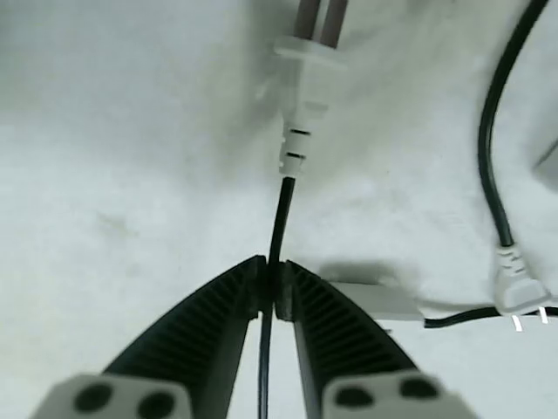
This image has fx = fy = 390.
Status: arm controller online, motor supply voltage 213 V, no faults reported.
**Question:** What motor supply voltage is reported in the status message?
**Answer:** The reported motor supply voltage is 213 V.

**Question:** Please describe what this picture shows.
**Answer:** The picture shows a dark gripper holding a black cable with a white two-prong plug above a pale surface, with another plug and cable lying to the right.

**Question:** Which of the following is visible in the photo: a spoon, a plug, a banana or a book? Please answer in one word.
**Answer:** Plug

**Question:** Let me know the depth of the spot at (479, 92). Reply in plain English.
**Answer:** The depth of the spot at (479, 92) is 14.6 centimeters.

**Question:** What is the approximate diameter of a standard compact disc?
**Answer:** A standard compact disc is approximately 12 centimetres in diameter.

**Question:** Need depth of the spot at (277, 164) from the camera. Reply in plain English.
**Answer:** The range from the camera to the spot at (277, 164) is 14.1 centimeters.

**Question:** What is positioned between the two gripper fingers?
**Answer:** A black cable is positioned between the two gripper fingers.

